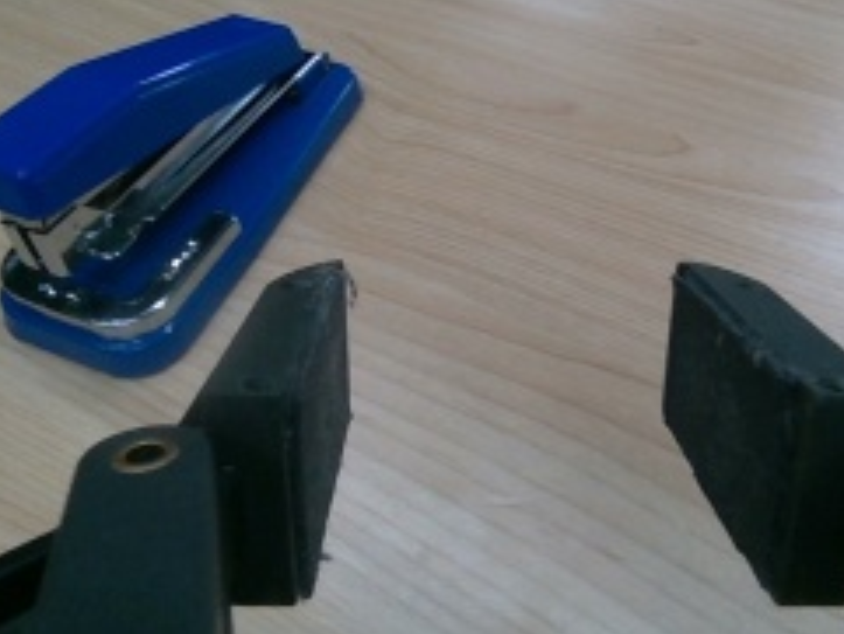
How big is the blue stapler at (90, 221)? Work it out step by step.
Physical size ~ 11.2 cm
Edge pixels: (11, 332), (237, 16)
Size in the image = sqrt((237 - 11)**2 + (332 - 16)**2) = 388 px
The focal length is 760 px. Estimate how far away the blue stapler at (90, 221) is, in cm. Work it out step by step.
Distance from the camera = focal length * physical size / size in the image = 760 * 11.2 / 388 = 21.9 cm
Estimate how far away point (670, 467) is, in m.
0.180
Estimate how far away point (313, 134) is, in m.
0.248
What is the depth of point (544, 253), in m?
0.225
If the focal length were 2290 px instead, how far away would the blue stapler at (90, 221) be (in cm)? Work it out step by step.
Distance from the camera = focal length * physical size / size in the image = 2290 * 11.2 / 388 = 66.1 cm
